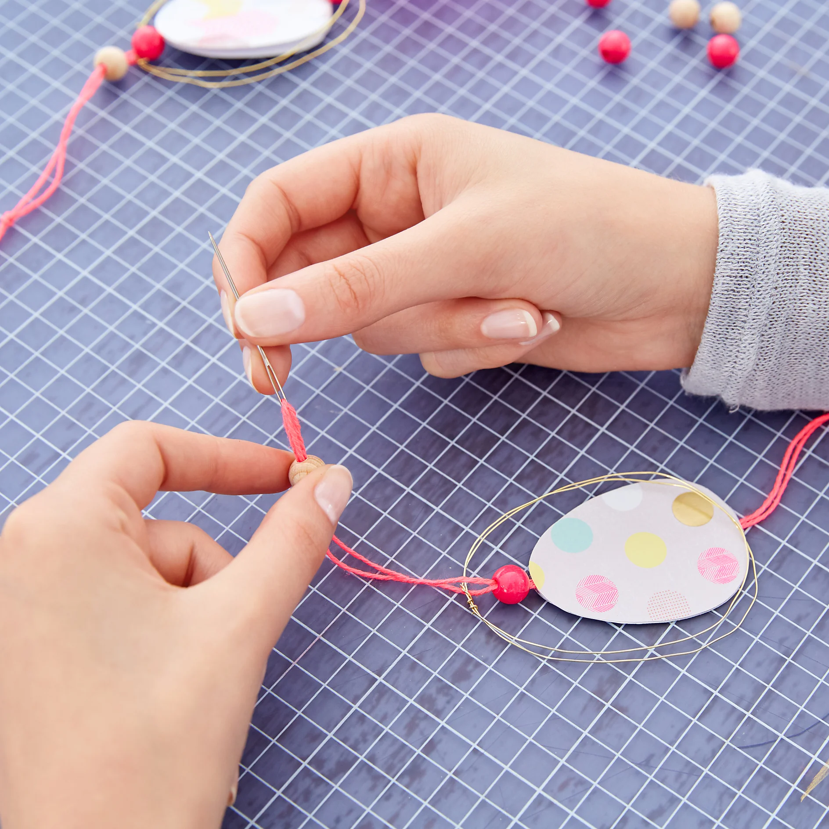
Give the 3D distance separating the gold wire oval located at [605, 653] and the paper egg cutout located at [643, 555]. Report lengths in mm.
27 mm
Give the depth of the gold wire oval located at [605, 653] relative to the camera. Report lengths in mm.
294 mm
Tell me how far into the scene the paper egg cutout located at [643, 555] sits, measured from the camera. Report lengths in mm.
304 mm
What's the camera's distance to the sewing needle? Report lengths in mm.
290 mm
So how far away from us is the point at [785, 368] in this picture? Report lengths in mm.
313 mm
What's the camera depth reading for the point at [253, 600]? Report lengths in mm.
251 mm
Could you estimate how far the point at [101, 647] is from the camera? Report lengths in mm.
241 mm
